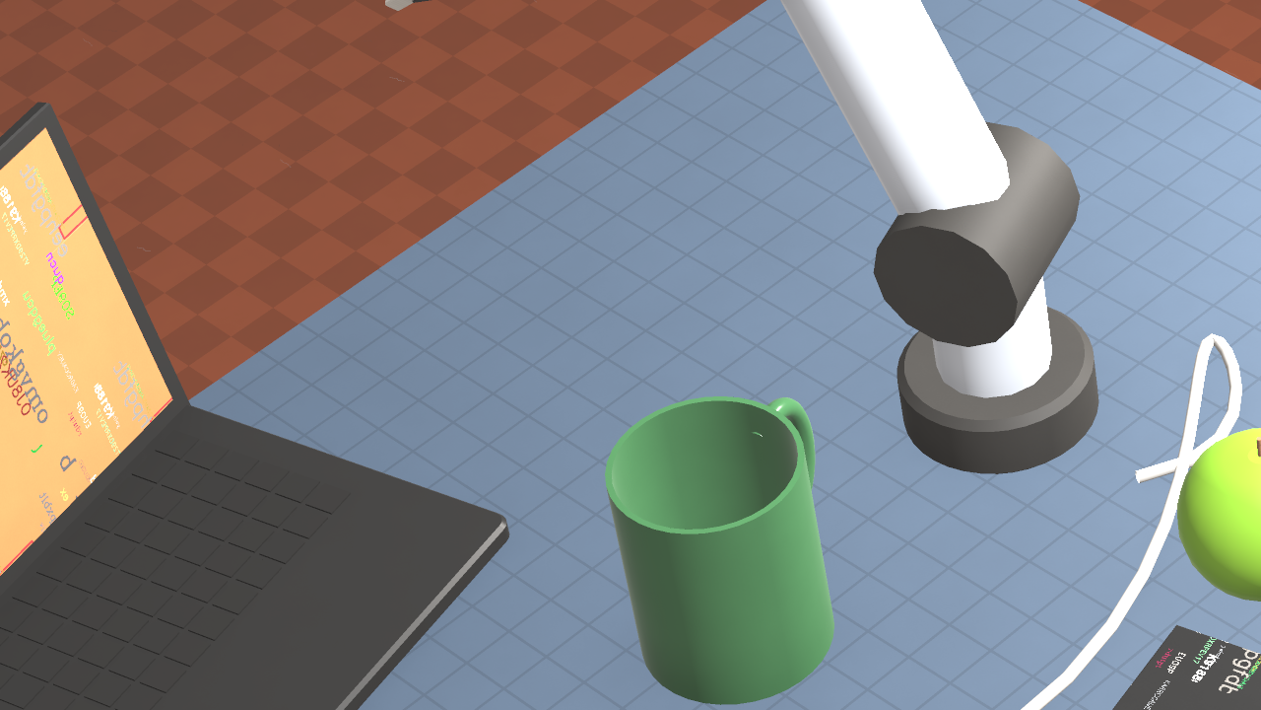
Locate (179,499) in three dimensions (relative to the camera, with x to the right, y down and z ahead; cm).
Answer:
(-22.1, 7.1, 225.4)

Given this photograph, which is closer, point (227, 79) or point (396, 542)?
point (396, 542)

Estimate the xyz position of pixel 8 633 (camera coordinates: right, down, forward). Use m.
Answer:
(-0.298, 0.133, 2.202)

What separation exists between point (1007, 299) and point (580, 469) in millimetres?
249

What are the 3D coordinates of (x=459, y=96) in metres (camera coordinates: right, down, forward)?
(-0.142, -0.214, 3.805)

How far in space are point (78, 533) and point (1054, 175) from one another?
1.667 ft

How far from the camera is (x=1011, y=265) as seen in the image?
2.110m

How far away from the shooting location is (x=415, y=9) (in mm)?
3907

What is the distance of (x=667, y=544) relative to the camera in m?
2.047

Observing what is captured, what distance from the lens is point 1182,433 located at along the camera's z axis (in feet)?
7.211

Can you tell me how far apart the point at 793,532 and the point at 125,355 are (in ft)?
1.284

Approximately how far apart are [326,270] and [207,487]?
4.623 ft

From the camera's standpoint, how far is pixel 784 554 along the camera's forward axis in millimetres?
2063

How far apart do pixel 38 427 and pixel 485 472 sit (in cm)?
21.8

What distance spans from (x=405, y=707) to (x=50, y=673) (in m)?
0.174

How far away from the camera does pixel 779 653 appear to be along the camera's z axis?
2.094m

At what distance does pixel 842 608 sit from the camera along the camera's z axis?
2.144 metres

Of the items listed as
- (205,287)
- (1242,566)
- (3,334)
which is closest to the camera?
(1242,566)

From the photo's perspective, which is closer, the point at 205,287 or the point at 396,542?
the point at 396,542

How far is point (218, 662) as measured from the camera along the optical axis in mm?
2164

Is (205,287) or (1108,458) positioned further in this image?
(205,287)

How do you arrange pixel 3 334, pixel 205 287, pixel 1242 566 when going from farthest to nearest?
pixel 205 287 > pixel 3 334 > pixel 1242 566

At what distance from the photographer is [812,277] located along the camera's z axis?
2.327 meters
